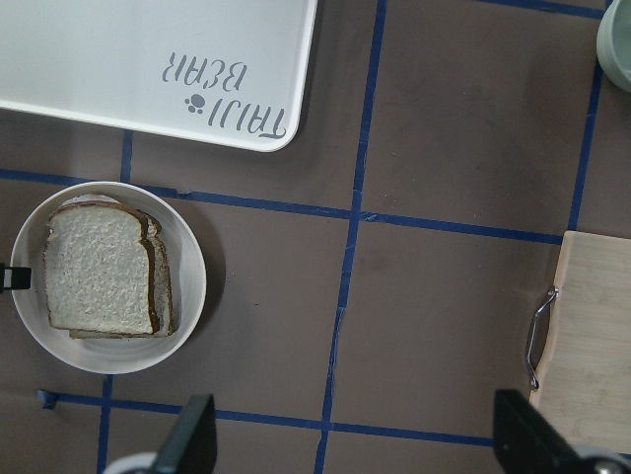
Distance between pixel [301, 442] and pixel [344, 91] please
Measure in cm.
38.5

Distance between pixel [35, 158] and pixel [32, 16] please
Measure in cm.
14.1

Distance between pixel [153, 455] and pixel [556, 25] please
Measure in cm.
63.2

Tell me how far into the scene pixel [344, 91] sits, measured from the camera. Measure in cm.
47.2

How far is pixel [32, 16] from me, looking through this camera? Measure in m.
0.456

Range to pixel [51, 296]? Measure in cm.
45.2

